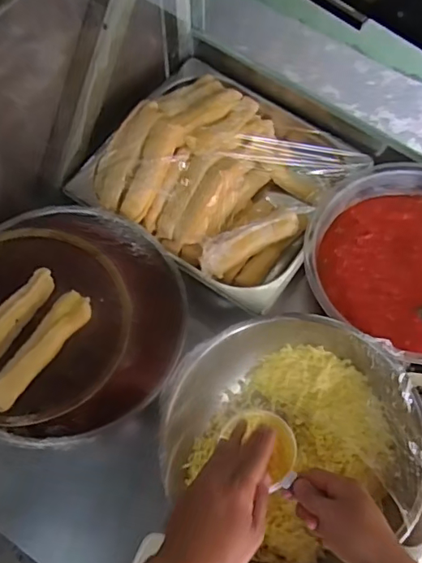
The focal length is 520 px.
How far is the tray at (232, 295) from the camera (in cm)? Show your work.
Endpoints: (100, 145), (297, 272)
True span: about 35.2 cm
Apparent span = sqrt((297 - 100)^2 + (272 - 145)^2) = 234 px
Depth = focal length * true span / apparent span = 520 * 35.2 / 234 = 78.2 cm
